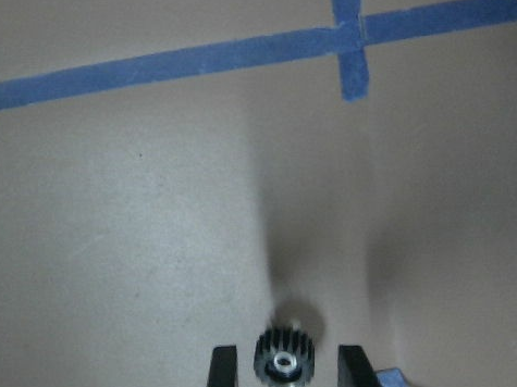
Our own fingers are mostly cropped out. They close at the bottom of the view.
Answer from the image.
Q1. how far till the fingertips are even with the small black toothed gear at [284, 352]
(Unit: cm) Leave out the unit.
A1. 2.2

